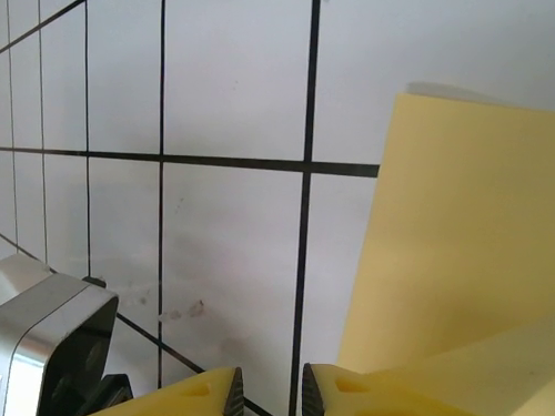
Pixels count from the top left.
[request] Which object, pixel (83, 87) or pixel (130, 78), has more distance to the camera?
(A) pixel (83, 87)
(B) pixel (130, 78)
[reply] A
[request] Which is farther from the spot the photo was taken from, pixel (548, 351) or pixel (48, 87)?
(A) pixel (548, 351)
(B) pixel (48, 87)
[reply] B
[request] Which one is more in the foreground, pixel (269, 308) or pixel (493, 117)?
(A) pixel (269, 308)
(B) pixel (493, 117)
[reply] B
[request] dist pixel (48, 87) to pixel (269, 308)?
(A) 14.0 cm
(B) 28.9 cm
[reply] B
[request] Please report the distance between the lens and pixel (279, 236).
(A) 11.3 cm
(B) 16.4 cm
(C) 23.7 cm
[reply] B
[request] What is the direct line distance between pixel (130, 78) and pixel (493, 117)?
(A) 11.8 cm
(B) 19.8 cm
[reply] B
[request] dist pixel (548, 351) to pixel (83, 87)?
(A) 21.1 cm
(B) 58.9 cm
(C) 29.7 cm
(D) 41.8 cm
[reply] C
